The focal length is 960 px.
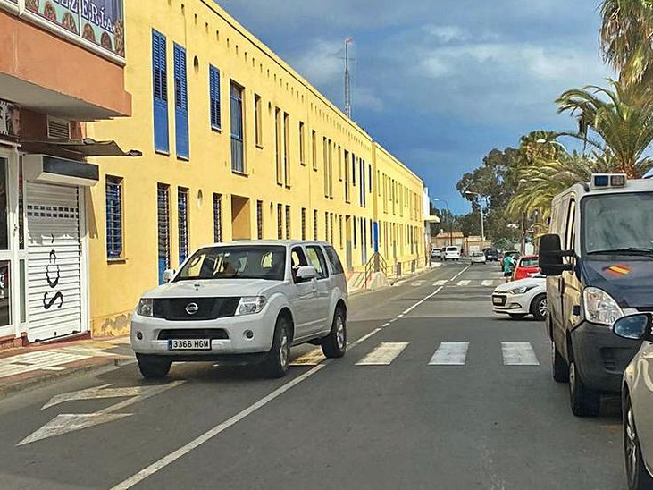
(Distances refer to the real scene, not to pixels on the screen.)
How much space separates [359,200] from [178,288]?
1738 inches

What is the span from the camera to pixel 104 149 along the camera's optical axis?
17477 millimetres

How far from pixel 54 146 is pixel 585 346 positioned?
1154 centimetres

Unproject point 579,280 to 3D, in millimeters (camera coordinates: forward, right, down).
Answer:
(8661, 2305, 322)

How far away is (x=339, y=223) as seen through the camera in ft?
158

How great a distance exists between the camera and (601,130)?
34274mm

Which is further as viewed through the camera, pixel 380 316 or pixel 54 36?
pixel 380 316

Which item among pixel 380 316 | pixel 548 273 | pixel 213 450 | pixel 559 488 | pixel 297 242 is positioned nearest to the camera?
pixel 559 488

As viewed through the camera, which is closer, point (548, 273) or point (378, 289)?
point (548, 273)

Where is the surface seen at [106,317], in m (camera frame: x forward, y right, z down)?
(19.45, -4.41, 1.46)

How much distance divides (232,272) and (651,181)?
19.6ft

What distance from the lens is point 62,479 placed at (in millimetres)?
7046

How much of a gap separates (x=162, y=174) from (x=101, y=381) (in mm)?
10324

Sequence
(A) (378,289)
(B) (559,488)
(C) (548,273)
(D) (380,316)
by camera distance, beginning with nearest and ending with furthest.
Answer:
(B) (559,488) → (C) (548,273) → (D) (380,316) → (A) (378,289)

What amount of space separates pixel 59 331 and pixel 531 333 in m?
8.82

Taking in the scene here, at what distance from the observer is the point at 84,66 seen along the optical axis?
16.0 meters

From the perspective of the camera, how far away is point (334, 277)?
15.1 m

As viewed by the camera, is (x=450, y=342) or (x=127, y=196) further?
(x=127, y=196)

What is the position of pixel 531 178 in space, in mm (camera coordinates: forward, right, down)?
(52951, 11381, -3703)

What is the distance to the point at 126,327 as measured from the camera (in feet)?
67.1

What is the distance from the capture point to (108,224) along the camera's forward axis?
65.4 feet

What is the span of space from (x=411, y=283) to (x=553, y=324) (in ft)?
138

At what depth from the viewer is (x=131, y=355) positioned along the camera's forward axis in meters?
15.5
